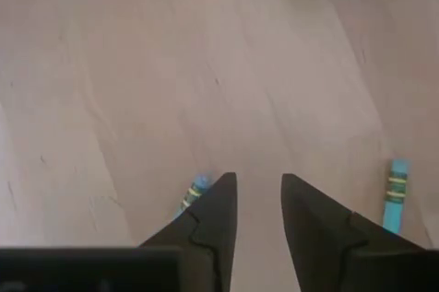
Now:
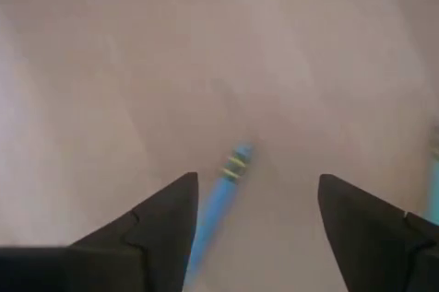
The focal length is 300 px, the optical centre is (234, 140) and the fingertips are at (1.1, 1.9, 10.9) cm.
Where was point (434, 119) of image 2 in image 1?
[386, 161]
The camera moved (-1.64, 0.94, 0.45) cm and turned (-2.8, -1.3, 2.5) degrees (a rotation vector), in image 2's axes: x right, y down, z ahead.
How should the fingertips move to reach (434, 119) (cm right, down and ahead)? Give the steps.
In image 1: (386, 161)
Lens distortion: small
Corrected for the turn = (386, 161) rotated by (2.8, 1.3, -2.5) degrees = (395, 140)
Parallax in x = 395 − 434 = -39 px
Pixels from centre = 395 − 234 = 161 px
Depth = (focal length × move right − pixels from centre × move ahead) ÷ parallax = (300 × (-1.64) − 161 × 0.45) ÷ (-39) = (-492 − 72.45) ÷ (-39) = -564.45 ÷ (-39) = 14.5 cm
Right of the camera = (x − centre x) × depth ÷ focal length = (434 − 234) × 14.5 ÷ 300 = 9.7 cm
Down from the camera = (y − centre y) × depth ÷ focal length = (119 − 140) × 14.5 ÷ 300 = -1.0 cm
Offset = (right, down, depth) − fingertips = (9.7, -1.0, 14.5) − (1.1, 1.9, 10.9) = (8.6, -2.9, 3.6) cm
Between the fingers? no
